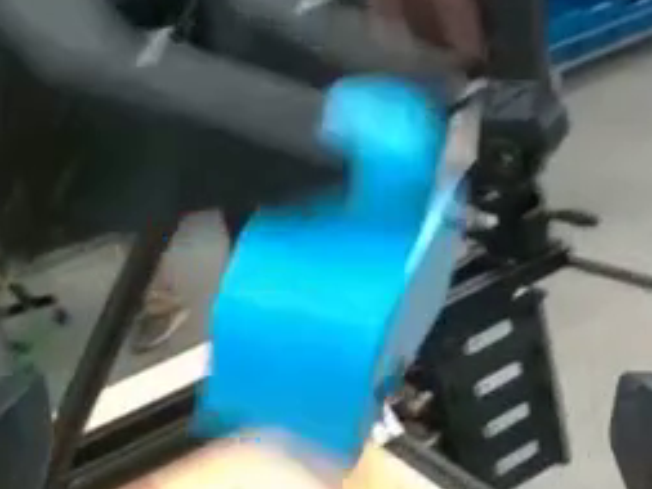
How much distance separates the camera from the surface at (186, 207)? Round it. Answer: about 16 centimeters
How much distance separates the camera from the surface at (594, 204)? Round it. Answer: about 340 centimeters
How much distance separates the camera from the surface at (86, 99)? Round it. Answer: about 16 centimeters
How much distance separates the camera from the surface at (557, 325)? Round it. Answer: about 253 centimeters
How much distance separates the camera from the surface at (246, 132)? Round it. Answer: about 15 centimeters
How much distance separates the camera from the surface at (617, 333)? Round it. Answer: about 239 centimeters
